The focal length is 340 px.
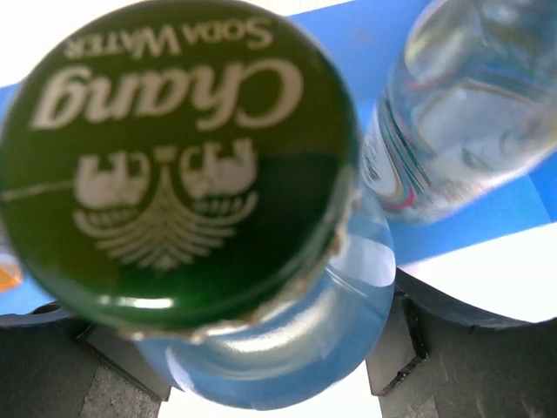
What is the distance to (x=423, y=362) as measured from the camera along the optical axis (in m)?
0.067

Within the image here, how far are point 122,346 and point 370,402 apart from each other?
6.39 inches

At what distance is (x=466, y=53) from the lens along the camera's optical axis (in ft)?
0.310

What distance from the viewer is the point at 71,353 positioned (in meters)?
0.063

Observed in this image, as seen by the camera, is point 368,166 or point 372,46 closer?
point 368,166

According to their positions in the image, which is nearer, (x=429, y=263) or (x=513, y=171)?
(x=513, y=171)

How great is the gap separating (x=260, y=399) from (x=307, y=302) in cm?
2.6

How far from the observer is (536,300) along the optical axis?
8.10 inches

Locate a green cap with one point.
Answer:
[184,166]

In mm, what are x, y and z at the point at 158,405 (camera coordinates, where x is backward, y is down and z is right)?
(-105, 61, -39)

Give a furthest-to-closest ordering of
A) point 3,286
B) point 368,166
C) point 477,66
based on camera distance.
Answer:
1. point 3,286
2. point 368,166
3. point 477,66

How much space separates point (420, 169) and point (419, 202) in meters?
0.028

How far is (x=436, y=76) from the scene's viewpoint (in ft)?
0.342

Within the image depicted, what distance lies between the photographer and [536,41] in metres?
0.083

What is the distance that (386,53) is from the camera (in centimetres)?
24.3

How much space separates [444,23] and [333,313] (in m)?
0.090

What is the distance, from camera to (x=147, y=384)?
3.77 inches

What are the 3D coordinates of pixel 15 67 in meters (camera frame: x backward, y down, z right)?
(-0.254, -0.105, -0.203)
